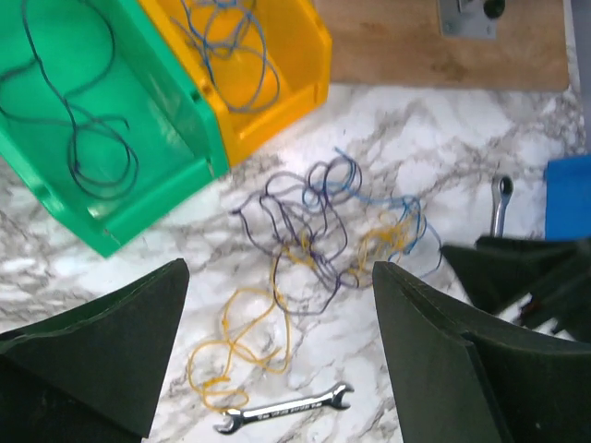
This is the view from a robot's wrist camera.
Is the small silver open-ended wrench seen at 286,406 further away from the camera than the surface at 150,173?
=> yes
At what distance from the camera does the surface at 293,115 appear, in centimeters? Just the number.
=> 33
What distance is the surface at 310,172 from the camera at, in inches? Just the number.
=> 15
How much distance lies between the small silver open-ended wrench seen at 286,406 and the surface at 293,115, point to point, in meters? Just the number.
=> 0.29
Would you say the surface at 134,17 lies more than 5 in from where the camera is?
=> yes
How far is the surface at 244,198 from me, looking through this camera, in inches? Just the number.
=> 14
